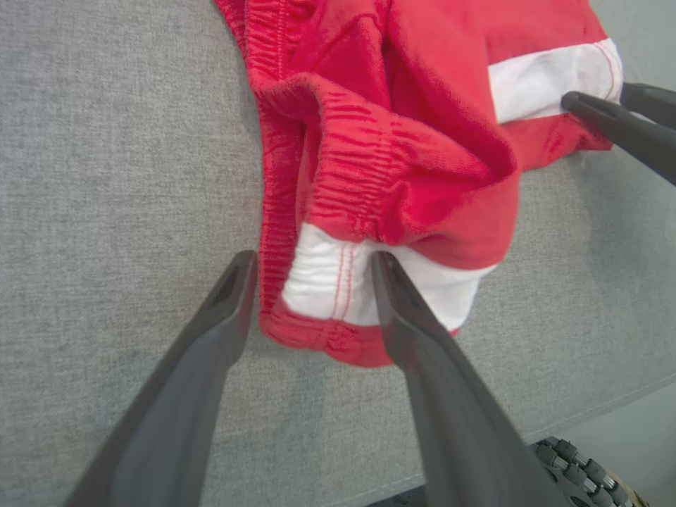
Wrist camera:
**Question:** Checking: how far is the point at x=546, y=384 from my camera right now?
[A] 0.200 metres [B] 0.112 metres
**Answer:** [A] 0.200 metres

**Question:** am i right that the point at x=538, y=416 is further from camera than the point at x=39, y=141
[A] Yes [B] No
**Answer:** [A] Yes

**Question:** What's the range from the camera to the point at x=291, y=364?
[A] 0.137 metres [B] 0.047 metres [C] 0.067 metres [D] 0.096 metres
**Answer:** [A] 0.137 metres

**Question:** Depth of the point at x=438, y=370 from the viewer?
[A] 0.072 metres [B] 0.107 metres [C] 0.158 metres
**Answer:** [A] 0.072 metres

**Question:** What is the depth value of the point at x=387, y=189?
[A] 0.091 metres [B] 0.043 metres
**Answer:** [A] 0.091 metres

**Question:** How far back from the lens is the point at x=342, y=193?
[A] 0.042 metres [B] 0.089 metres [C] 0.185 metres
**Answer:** [B] 0.089 metres

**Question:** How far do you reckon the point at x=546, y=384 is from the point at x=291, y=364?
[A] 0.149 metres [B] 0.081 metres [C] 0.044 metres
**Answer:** [A] 0.149 metres

